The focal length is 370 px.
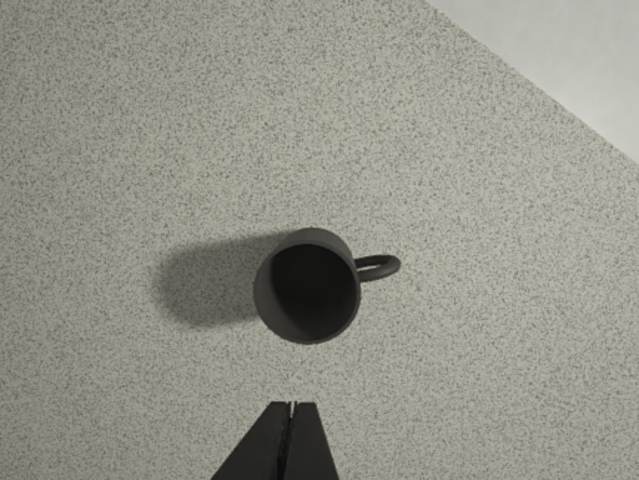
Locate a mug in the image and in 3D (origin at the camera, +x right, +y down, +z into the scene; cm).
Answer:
(313, 285), at (-0.5, 4.4, 35.6)

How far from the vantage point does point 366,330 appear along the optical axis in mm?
365

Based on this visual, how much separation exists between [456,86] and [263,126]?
175mm

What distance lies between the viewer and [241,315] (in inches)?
14.44

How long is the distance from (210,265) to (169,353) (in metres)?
0.10

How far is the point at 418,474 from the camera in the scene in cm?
38.5

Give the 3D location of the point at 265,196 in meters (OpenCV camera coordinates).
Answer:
(-0.051, -0.040, 0.350)

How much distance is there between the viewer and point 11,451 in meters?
0.40

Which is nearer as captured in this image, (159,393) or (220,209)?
(220,209)

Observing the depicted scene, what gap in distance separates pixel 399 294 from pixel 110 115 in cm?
31.8

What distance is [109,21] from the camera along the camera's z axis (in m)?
0.33

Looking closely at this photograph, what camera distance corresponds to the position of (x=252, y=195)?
1.147ft

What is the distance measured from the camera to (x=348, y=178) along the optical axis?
1.130ft

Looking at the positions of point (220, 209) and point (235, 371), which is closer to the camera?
point (220, 209)

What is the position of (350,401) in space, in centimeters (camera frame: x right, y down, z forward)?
(3.1, 16.3, 37.6)

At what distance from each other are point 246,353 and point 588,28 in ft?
4.19

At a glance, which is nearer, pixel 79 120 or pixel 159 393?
pixel 79 120

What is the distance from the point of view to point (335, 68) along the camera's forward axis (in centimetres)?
33.1
